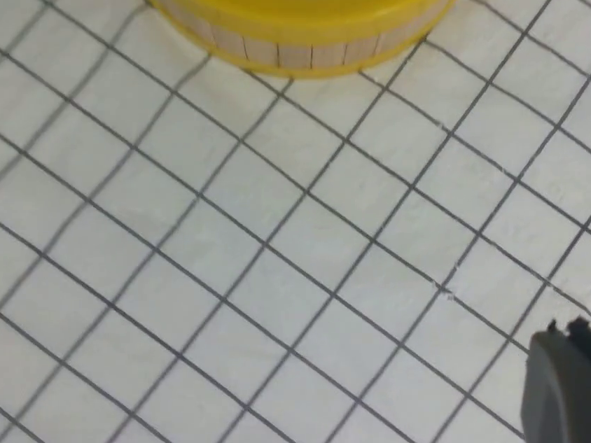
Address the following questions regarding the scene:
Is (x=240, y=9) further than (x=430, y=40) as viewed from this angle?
No

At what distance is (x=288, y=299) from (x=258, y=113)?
11.3 cm

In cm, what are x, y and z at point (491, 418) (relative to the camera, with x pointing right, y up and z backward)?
(11.3, -11.4, -36.6)

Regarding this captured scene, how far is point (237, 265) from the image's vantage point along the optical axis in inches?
14.64

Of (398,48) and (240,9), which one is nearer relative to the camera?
(240,9)

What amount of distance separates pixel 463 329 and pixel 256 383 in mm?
125

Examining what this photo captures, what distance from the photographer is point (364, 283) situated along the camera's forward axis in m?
0.372

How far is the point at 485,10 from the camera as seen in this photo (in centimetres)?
39.5

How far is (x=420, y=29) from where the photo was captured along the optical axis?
14.49 inches

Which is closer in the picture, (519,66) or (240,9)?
(240,9)

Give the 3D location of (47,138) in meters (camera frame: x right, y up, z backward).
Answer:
(-0.146, 0.049, -0.378)

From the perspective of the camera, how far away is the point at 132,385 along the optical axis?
0.364m

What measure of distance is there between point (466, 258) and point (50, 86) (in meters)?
0.267

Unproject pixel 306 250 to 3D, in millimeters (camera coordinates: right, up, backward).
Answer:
(6, -17, -374)

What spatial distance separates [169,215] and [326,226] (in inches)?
3.64

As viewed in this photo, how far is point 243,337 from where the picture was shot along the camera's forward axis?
36.8 cm

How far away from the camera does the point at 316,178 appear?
1.246ft

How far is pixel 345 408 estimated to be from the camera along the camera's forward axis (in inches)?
14.38

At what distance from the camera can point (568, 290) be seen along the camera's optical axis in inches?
14.74

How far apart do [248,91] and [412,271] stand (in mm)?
146

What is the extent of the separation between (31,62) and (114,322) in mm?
163
